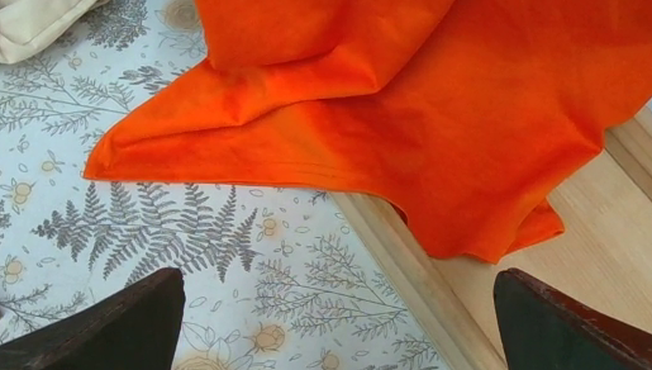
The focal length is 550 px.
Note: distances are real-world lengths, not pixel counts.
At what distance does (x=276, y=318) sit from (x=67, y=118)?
0.746ft

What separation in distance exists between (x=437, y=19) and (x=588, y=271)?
217 millimetres

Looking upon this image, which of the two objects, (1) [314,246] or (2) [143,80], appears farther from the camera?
(2) [143,80]

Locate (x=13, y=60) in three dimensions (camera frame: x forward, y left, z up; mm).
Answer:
(420, 234, 93)

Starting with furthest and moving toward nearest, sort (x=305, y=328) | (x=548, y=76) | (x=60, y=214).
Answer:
1. (x=548, y=76)
2. (x=60, y=214)
3. (x=305, y=328)

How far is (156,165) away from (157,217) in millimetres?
41

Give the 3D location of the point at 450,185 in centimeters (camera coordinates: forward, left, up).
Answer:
(42.2, -9.6, -0.1)

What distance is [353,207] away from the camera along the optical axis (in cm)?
37.9

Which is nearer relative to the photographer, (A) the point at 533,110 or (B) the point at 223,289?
(B) the point at 223,289

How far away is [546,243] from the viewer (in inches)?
16.06

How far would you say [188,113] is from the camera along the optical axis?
1.340 ft

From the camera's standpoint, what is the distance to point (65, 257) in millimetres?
383

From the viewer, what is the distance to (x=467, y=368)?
0.333 m

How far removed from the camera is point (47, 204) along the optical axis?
0.400m

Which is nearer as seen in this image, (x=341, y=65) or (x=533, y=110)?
(x=341, y=65)

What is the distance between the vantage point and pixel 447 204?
41.3 centimetres

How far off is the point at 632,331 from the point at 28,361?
10.1 centimetres

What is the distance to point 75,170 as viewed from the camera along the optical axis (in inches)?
16.28

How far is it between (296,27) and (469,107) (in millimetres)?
159

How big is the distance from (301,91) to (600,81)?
226 mm

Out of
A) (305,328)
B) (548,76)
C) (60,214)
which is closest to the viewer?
(305,328)

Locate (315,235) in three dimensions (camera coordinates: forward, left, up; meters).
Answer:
(0.405, 0.007, -0.037)

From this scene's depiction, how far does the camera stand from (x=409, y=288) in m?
0.358
